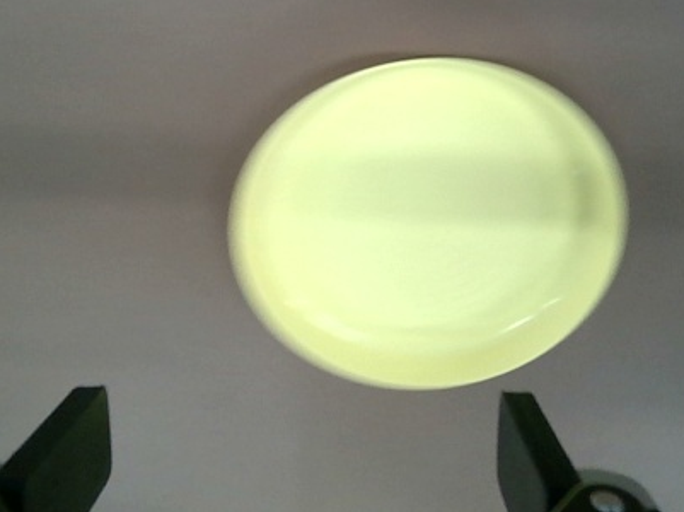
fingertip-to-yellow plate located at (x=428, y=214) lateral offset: 0.048 meters to the right
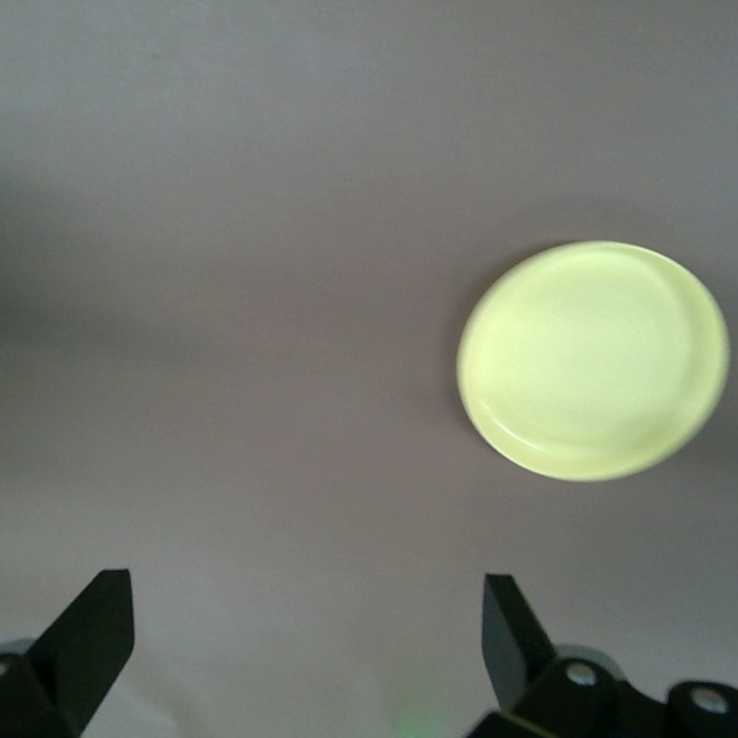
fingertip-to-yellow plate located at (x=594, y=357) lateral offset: 0.192 meters to the right
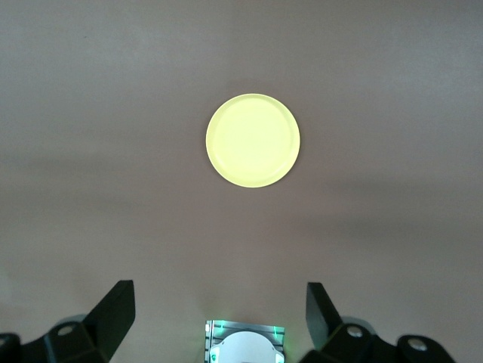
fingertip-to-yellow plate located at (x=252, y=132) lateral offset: 0.033 meters to the right
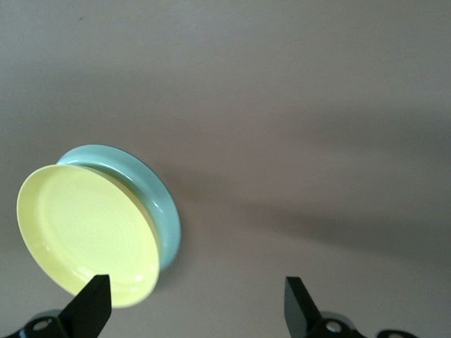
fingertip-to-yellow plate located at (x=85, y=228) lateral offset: 0.147 meters to the left
